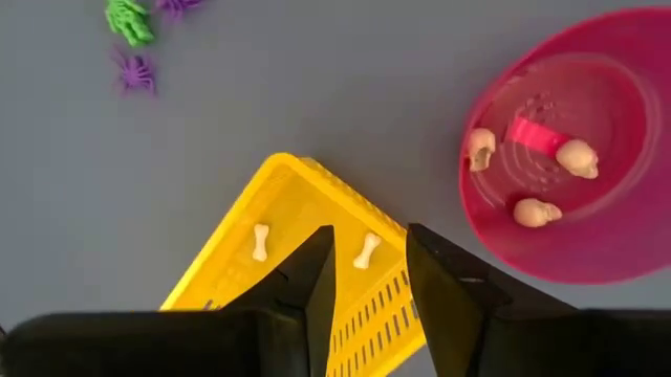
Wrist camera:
| the pink bowl located at (619, 225) L-R distance from jaws | right by 13.6 cm |
| the yellow tray located at (283, 236) horizontal side vs hand | left |
| the pink bowl located at (619, 225) approach depth from the gripper tips | 6.3 cm |
| measured depth of the yellow tray located at (283, 236) | 21.8 cm |
